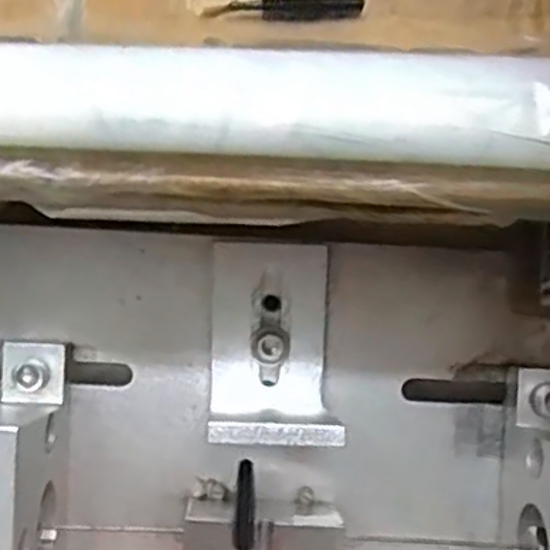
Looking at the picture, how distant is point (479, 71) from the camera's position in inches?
7.74

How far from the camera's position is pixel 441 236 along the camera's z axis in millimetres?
278

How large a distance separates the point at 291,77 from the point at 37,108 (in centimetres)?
6.0

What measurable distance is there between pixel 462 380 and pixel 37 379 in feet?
0.462

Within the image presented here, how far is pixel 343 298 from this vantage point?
280 millimetres

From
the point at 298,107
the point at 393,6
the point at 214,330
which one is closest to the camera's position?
the point at 298,107

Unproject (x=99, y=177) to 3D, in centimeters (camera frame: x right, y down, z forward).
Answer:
(-4.3, -2.4, 20.1)

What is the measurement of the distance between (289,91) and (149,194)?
0.042m

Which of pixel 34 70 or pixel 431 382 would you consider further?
pixel 431 382

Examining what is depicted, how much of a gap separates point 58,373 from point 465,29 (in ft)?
0.519

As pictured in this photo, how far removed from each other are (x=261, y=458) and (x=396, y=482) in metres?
0.046

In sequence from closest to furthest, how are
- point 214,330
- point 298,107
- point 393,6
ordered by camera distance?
point 298,107, point 393,6, point 214,330

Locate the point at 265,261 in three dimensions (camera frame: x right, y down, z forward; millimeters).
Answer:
(-3, -4, 273)

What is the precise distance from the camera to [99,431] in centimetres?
27.2

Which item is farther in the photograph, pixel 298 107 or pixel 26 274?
pixel 26 274

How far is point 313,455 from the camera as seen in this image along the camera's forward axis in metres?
0.278

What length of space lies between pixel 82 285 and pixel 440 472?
13.6 cm

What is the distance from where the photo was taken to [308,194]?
0.661ft

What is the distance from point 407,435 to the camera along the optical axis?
278mm

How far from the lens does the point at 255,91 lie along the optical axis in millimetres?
193

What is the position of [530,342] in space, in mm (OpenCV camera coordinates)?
(87, 23, 282)

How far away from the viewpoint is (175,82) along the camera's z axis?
193 mm

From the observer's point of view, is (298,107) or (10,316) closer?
(298,107)
